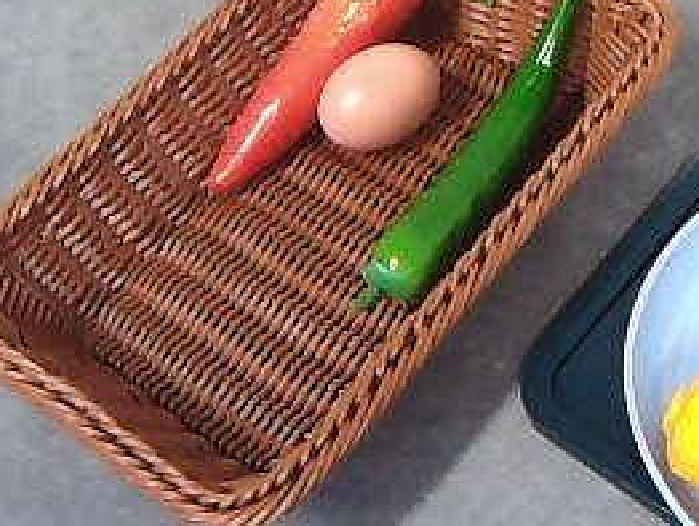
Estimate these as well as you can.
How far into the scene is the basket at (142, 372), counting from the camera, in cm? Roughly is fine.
53 cm

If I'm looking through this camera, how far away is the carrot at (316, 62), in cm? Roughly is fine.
55 cm

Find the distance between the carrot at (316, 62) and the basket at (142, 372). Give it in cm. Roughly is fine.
16 cm

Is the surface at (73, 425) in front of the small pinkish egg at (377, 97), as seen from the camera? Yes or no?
Yes

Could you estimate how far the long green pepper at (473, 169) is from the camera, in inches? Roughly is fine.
20 in

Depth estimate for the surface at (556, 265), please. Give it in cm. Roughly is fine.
51 cm

